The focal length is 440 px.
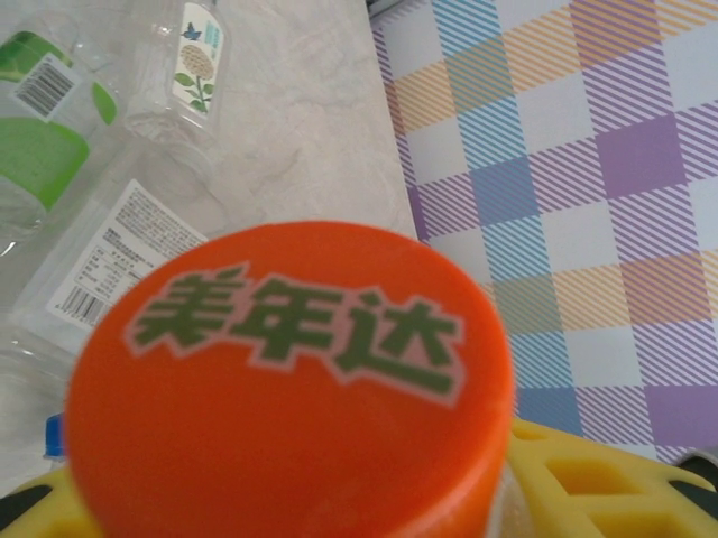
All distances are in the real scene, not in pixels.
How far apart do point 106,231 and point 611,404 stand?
0.68m

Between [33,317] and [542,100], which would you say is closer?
[33,317]

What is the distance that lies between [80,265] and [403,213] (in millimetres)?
478

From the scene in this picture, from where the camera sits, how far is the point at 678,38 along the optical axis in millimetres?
524

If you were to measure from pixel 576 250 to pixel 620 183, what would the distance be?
105 millimetres

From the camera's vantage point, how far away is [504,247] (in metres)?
0.67

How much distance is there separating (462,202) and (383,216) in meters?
0.17

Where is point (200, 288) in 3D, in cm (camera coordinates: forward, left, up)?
(6.8, 2.3, -0.3)

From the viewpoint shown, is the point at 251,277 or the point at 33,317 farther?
the point at 33,317

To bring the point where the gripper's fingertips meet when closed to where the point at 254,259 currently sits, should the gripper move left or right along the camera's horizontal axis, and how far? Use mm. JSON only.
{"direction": "left", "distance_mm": 17}

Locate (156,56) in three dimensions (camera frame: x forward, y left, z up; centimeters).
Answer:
(27.4, 12.3, 13.4)

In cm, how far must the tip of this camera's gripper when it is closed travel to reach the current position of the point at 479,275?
63.8

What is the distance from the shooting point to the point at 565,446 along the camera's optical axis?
7.2cm

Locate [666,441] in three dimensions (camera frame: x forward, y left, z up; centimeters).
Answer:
(60.3, -43.5, -23.6)

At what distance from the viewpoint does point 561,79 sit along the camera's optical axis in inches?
23.39

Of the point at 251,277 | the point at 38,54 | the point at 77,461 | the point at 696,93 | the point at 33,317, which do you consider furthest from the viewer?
the point at 696,93

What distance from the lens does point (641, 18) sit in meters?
0.54

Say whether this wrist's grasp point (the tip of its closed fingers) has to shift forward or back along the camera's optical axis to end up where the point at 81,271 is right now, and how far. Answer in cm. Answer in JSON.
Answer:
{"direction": "forward", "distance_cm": 11.9}

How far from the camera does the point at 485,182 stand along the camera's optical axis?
670mm

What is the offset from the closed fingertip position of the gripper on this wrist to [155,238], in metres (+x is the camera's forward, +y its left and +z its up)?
(0.155, 0.112, 0.053)

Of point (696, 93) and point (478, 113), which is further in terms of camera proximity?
point (478, 113)

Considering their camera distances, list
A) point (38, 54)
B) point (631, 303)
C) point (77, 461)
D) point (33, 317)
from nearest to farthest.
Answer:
1. point (77, 461)
2. point (38, 54)
3. point (33, 317)
4. point (631, 303)

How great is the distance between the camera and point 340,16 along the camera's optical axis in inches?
22.54

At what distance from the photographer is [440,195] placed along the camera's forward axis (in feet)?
2.33

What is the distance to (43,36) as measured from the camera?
210 mm

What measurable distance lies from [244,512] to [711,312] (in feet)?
2.27

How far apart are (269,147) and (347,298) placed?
1.257 ft
